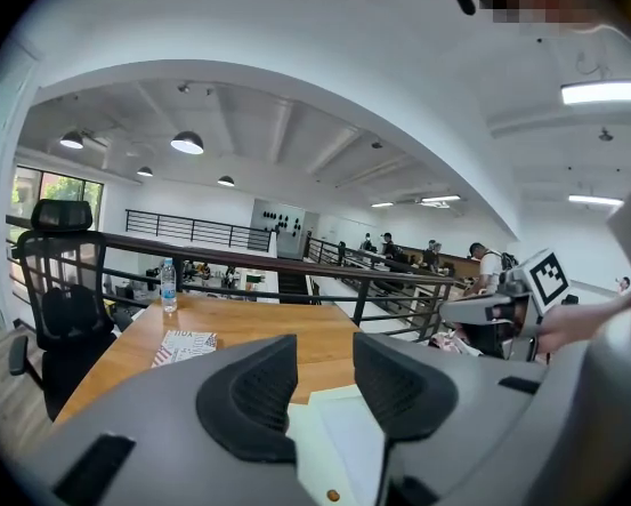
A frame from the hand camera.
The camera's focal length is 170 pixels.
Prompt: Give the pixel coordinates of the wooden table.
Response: column 256, row 322

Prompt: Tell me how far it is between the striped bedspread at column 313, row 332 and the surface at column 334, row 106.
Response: Not in the image

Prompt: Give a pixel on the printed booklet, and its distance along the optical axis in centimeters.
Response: column 185, row 346, 42 centimetres

